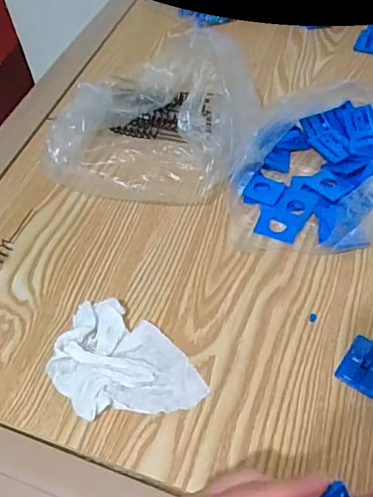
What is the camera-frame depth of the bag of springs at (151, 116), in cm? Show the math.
Opposite edges: (51, 126), (255, 126)
Physical span across the line of sight ~ 22.4 cm
Span in the image = 255 - 51 = 204 px
Focal length ~ 500 px
Depth = focal length * physical span / span in the image = 500 * 22.4 / 204 = 54.9 cm
